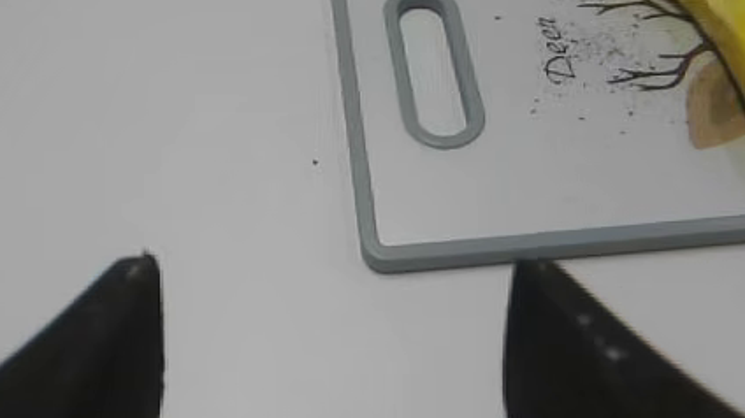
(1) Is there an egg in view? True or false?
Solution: false
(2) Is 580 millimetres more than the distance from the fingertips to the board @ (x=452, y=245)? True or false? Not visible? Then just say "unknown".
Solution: true
